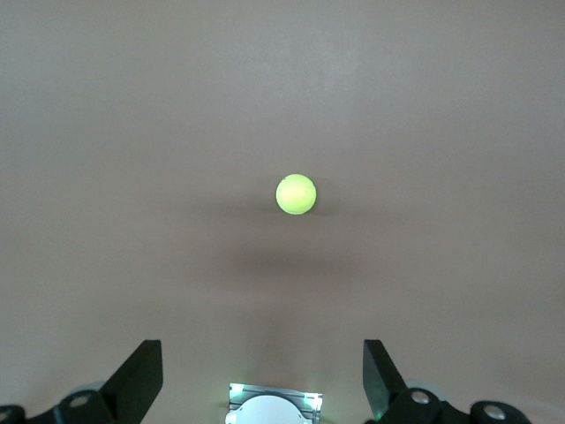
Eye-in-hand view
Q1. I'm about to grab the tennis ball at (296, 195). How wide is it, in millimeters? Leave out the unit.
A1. 65

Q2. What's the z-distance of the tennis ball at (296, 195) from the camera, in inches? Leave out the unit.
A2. 21.4

